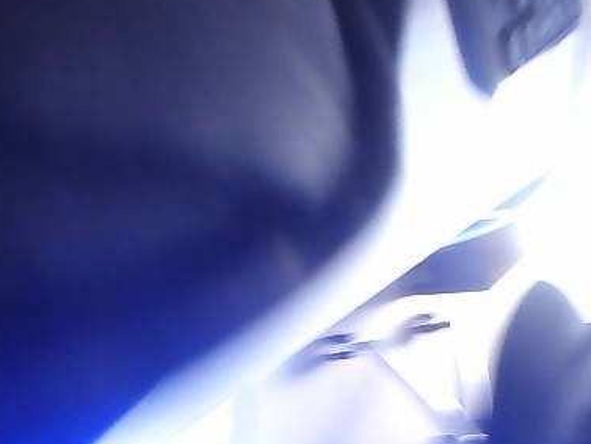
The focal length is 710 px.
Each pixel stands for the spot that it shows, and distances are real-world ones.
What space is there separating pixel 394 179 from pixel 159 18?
148 mm

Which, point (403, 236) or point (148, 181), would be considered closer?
point (148, 181)

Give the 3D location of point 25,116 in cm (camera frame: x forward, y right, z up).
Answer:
(20.1, -7.2, 2.8)

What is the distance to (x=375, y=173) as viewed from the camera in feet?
1.098

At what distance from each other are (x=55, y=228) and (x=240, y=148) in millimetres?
82

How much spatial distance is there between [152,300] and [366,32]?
172 mm

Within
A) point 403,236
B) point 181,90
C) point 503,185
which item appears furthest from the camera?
point 503,185

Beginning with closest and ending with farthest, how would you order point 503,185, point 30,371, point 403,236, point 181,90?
point 30,371 → point 181,90 → point 403,236 → point 503,185

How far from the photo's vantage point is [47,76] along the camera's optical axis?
20.7 cm

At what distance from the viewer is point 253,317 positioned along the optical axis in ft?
0.864

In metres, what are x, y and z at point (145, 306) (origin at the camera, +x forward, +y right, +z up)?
(0.225, -0.047, -0.027)

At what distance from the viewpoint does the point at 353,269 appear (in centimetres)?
31.8

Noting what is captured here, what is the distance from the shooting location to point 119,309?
0.217 m

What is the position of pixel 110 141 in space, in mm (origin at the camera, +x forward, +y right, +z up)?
(220, -55, 23)

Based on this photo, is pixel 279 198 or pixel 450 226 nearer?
pixel 279 198

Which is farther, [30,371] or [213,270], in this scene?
[213,270]

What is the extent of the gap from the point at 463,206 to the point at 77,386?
26.6cm

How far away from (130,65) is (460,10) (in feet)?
0.431

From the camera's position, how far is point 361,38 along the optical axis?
1.086 feet

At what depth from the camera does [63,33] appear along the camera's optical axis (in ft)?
0.698

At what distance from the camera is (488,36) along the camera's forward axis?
0.927ft

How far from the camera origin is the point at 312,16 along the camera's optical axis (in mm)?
306

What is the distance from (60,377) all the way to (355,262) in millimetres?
152
